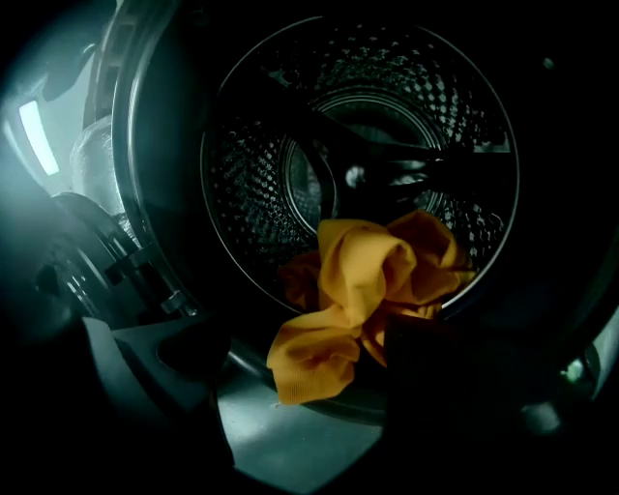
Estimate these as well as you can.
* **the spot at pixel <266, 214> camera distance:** 43cm
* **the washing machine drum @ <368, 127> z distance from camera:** 32cm
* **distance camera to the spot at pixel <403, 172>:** 35cm
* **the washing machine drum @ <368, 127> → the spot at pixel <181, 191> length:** 46cm
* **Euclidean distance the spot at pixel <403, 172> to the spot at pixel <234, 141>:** 45cm
